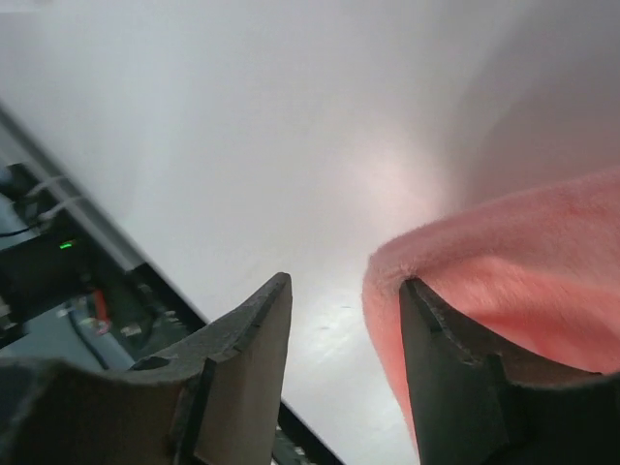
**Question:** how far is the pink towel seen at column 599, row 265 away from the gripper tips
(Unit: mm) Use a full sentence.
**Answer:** The straight-line distance between the gripper tips and the pink towel is 91 millimetres.

